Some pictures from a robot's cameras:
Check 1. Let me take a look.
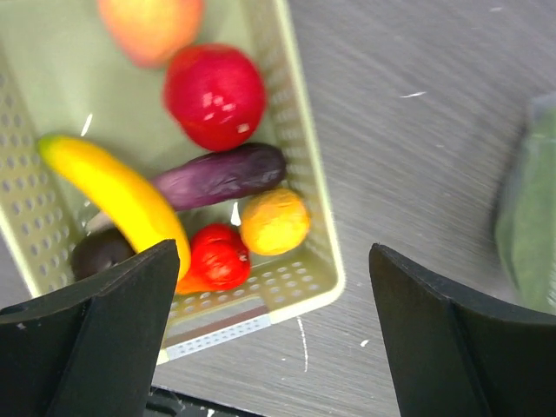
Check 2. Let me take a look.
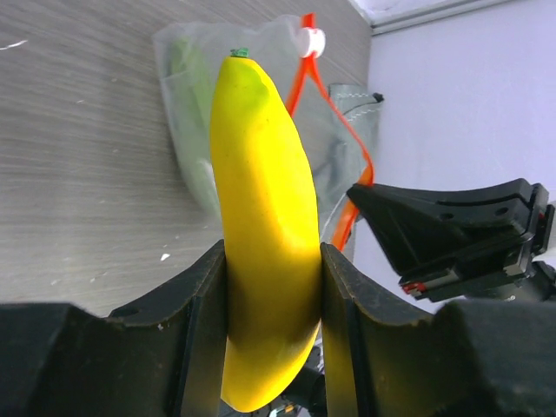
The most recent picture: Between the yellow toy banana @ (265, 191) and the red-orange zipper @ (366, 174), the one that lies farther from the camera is the red-orange zipper.
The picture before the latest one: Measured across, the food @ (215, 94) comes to 7.5 centimeters.
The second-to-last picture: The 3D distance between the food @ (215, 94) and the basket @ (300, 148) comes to 7.3 centimeters.
